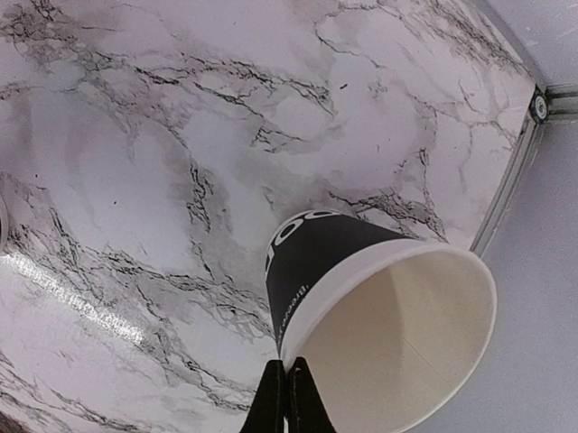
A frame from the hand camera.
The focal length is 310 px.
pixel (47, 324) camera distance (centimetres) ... 17.9
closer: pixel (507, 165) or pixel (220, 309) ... pixel (220, 309)
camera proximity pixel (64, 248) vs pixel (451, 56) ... pixel (64, 248)
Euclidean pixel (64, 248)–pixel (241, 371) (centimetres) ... 15.6
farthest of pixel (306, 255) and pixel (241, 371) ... pixel (241, 371)
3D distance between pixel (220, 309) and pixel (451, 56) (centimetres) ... 26.5
